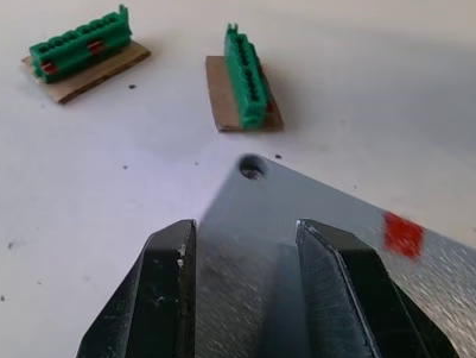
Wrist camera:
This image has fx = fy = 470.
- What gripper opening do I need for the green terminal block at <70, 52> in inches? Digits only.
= 0.6
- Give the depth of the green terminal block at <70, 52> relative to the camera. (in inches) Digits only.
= 7.2
